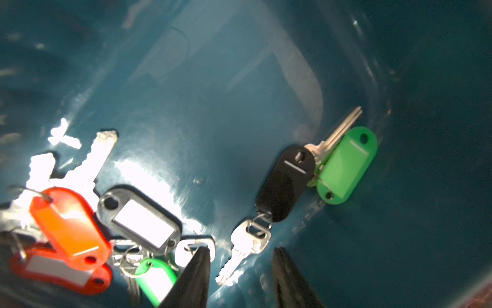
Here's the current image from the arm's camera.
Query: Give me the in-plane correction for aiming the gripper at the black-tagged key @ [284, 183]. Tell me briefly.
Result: Adjust 2.6 cm to the right and 2.8 cm up.
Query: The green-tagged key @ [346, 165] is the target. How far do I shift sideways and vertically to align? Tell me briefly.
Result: Slide 6.3 cm to the right and 3.6 cm up.
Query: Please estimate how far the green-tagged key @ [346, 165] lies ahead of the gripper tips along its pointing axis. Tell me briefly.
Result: 2.9 cm or so.
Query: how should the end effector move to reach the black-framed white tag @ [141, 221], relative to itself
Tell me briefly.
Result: 5.6 cm to the left, 1.4 cm up and 0.8 cm forward in the hand's frame.
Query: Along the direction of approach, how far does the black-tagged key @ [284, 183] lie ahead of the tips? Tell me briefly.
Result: It's 2.3 cm.
